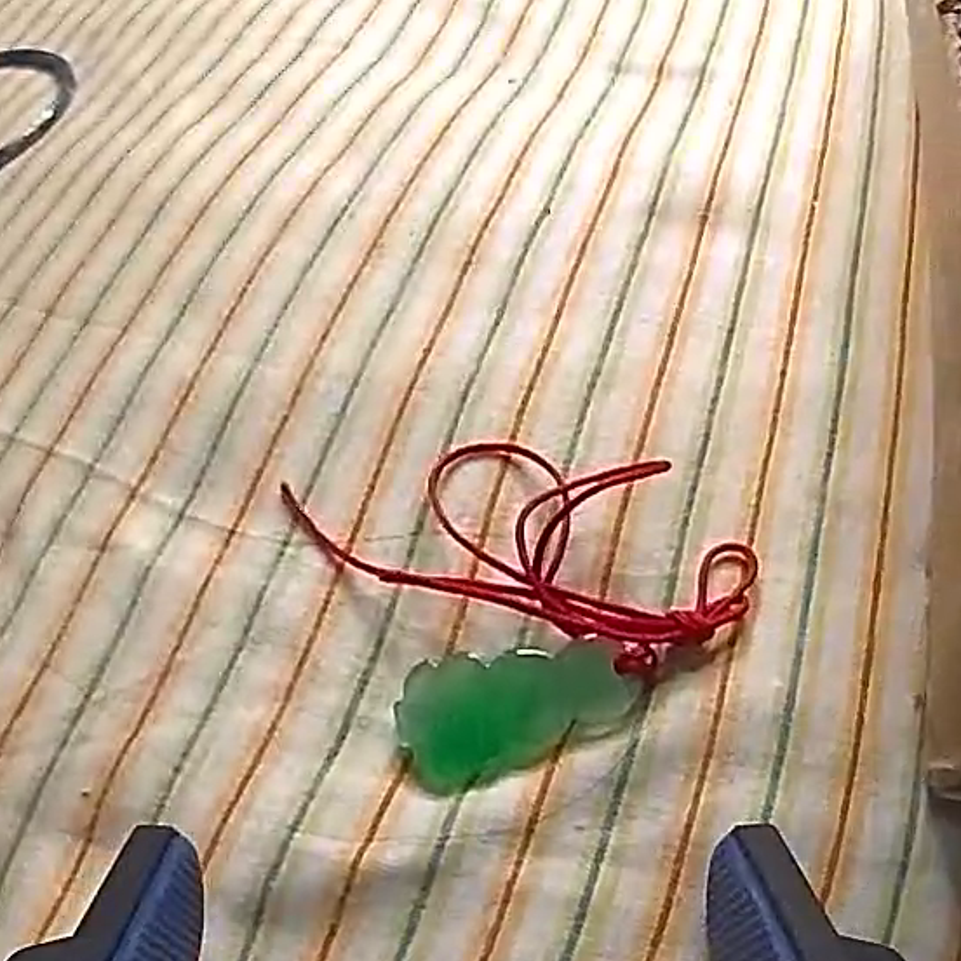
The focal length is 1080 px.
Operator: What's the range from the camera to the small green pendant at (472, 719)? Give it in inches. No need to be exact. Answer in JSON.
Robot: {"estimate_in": 5}
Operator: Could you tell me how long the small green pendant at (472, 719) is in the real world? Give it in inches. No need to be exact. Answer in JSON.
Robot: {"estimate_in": 1}
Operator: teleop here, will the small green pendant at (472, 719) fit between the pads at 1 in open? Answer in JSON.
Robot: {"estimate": true}
